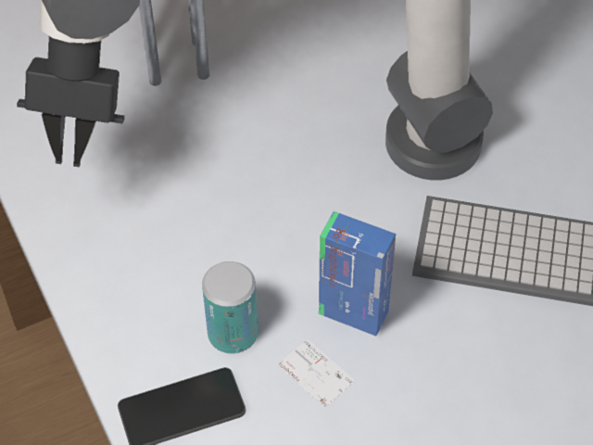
[request] Please estimate how far the box at x=355, y=273 lies from the keyboard at x=506, y=250.
[reply] 26cm
[request] Kindly provide the distance between point x=234, y=381 and the phone at x=182, y=408.
[reply] 7cm
[request] Work out how far the can at x=230, y=307 is from the camera's viewpoint.
[reply] 161cm
[request] Depth reading at the phone at x=182, y=408?
[reply] 165cm
[request] I want to know how far the keyboard at x=506, y=250 is from the camera.
[reply] 177cm
